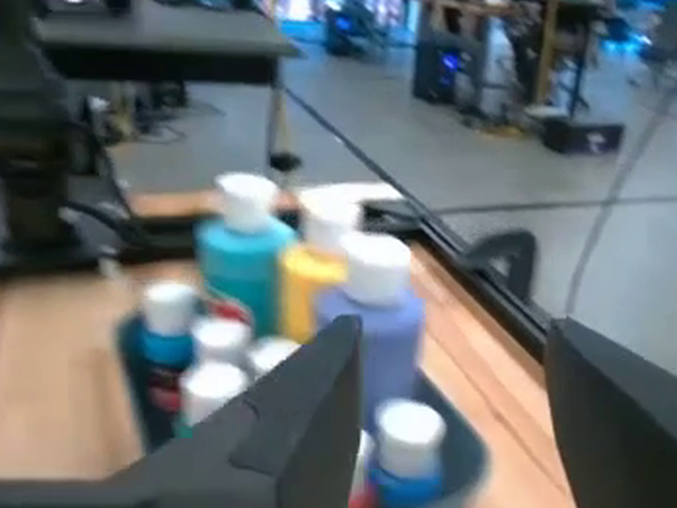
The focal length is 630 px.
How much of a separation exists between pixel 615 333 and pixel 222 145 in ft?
8.211

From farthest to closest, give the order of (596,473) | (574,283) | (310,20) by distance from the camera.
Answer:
(310,20), (574,283), (596,473)

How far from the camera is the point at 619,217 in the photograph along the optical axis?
320.7 cm

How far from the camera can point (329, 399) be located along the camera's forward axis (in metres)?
0.080

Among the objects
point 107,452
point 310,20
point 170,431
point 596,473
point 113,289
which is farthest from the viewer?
point 310,20

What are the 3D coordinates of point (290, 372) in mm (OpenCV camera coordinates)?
(-6, 16, 84)

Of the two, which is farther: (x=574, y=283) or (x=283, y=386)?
(x=574, y=283)

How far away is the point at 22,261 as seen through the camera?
0.555 m

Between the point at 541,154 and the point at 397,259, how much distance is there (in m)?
4.189

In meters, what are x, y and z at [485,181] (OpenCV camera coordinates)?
(0.861, -0.417, 3.616)

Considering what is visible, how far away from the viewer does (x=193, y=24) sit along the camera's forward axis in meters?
1.079

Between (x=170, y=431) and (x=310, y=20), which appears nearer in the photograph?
(x=170, y=431)

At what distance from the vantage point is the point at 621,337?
2.131m

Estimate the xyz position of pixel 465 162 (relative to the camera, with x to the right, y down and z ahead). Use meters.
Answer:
(0.813, -0.575, 3.941)

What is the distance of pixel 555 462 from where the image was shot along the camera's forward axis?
0.388m

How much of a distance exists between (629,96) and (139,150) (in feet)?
13.635

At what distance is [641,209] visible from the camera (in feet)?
10.969

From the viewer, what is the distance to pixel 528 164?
397.7cm

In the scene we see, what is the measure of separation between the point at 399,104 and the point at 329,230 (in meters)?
5.111

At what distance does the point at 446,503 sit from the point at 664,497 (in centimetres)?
20.5

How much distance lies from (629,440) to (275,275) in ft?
0.892

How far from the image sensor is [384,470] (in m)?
0.267

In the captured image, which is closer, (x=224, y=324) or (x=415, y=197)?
(x=224, y=324)
